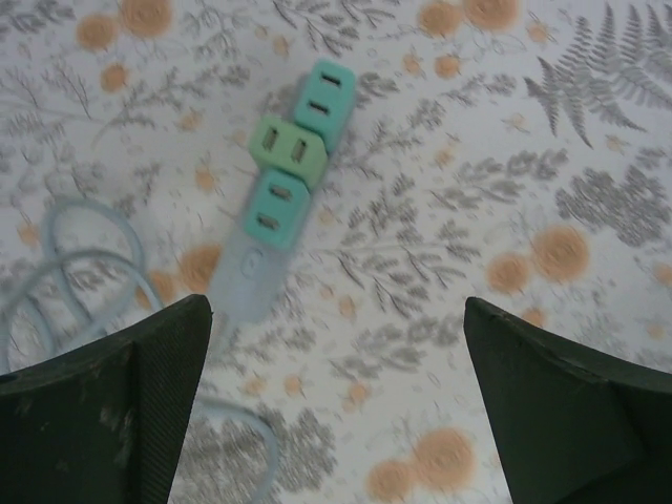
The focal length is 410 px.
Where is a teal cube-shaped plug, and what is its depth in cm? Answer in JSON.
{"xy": [322, 110], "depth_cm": 24.0}
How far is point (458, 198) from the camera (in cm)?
30.5
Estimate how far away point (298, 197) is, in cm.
23.3
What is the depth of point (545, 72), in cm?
30.9
